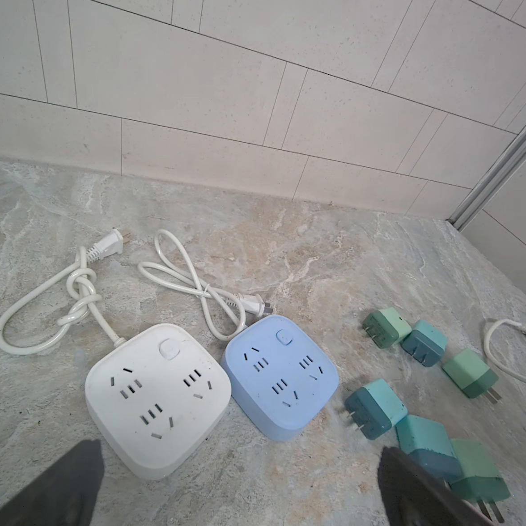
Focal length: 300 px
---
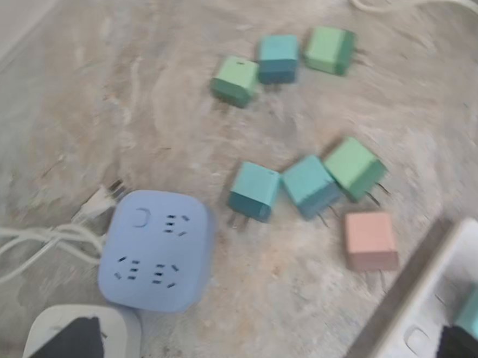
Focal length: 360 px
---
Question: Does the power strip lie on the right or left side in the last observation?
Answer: right

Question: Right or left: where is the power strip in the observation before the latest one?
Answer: left

